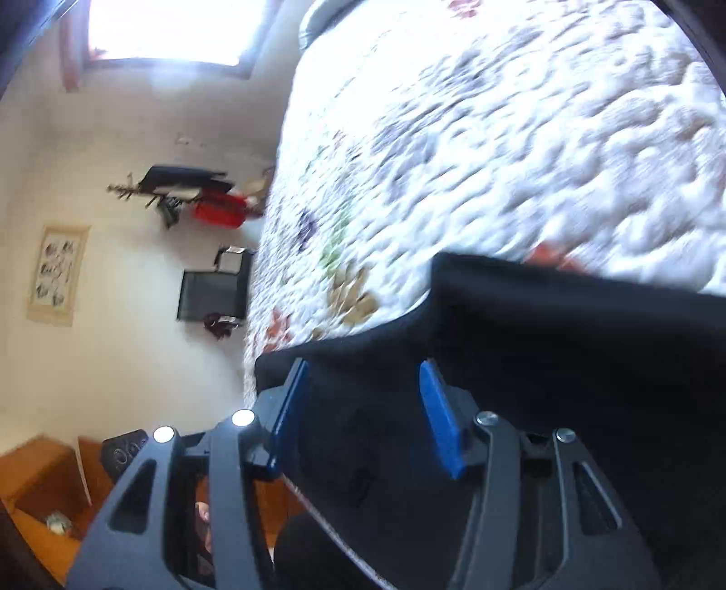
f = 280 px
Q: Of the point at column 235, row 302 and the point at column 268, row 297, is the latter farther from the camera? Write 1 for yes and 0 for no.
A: 0
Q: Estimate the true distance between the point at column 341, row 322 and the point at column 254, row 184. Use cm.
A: 253.9 centimetres.
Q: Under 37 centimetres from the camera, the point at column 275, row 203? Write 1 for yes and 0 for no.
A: 0
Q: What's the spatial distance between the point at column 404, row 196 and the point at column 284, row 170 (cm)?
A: 67.1 centimetres.
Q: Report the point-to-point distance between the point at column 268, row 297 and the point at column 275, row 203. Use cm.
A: 32.9 centimetres.
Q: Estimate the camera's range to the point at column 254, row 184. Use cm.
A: 231.1 centimetres.
